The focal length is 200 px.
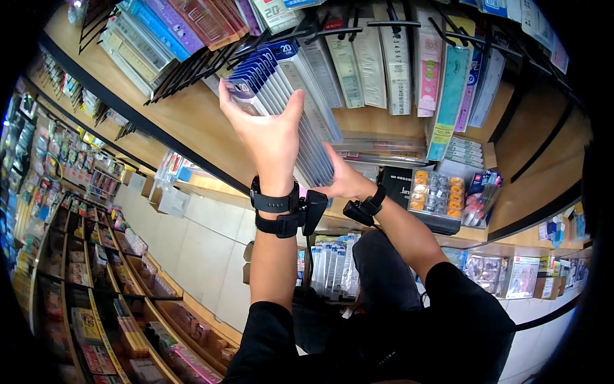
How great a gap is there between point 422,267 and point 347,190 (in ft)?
0.709

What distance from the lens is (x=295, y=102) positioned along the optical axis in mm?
215

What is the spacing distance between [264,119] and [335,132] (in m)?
0.209

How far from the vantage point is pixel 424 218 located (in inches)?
18.86

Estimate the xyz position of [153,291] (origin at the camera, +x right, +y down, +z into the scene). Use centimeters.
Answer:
(-119.3, 84.3, 114.1)

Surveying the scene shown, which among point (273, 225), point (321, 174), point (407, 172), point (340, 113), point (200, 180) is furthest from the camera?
point (200, 180)

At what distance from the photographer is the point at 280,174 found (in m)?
0.225

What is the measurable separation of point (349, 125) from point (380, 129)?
11.0 cm

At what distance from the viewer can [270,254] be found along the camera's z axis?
0.901 feet

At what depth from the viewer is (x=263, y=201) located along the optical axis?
0.788 ft

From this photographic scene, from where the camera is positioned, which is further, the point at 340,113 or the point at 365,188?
the point at 340,113

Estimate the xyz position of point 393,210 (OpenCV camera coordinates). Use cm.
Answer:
(17.7, 3.9, 33.6)

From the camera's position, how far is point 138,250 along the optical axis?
5.327 ft

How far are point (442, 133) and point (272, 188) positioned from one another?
1.206 ft

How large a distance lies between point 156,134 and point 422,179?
76.1 centimetres

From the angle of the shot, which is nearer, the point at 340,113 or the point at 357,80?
the point at 357,80

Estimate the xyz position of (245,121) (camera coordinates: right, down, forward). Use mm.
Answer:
(-61, -80, 214)

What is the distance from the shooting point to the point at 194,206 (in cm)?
155.8

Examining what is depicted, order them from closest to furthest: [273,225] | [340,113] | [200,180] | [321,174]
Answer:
1. [273,225]
2. [321,174]
3. [340,113]
4. [200,180]

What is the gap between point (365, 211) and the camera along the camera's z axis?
389 millimetres

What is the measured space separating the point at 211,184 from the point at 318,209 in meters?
0.800

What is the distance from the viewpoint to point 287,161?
22.3 centimetres

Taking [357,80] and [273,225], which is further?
[357,80]
